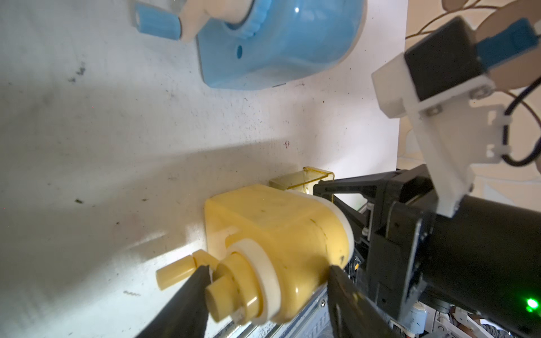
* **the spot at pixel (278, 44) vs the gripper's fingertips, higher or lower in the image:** Higher.
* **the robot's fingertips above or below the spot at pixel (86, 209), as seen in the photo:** Below.
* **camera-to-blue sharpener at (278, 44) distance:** 75 mm.
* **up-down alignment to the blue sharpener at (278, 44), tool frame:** 96 mm up.
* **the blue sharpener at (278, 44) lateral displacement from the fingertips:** 4 mm right.
